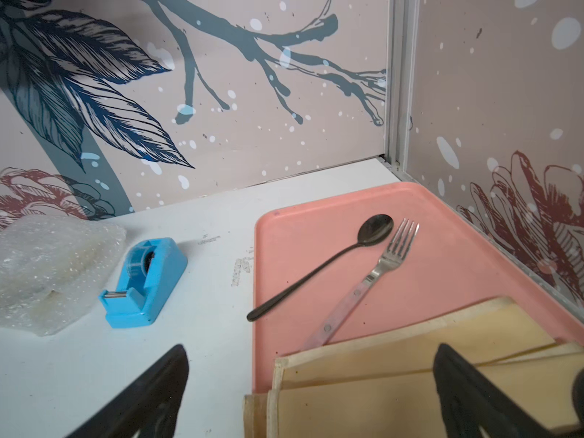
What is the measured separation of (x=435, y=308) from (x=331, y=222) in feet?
0.57

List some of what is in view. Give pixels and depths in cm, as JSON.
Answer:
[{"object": "fork", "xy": [394, 254], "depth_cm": 28.5}, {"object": "spoon", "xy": [374, 229], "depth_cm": 31.8}, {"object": "pink tray", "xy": [454, 242], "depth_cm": 28.6}]

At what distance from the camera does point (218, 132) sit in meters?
0.51

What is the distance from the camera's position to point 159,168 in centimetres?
51.8

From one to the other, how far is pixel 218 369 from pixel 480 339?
0.743 feet

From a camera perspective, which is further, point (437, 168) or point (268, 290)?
point (437, 168)

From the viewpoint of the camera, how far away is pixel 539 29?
227mm

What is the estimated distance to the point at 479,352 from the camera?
18.4cm

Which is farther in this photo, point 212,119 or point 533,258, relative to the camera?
point 212,119

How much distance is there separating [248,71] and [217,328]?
41.3cm

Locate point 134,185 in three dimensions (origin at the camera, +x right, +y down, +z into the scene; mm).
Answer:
(-316, -64, 525)

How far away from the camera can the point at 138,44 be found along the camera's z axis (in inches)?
16.67

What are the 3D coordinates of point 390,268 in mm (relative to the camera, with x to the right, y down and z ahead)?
(113, 53, 271)

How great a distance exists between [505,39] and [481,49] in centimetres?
3.5

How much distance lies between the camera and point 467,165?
14.48 inches

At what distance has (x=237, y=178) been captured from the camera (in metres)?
0.55

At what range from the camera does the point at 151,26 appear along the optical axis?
415 mm

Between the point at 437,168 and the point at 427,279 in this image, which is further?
the point at 437,168
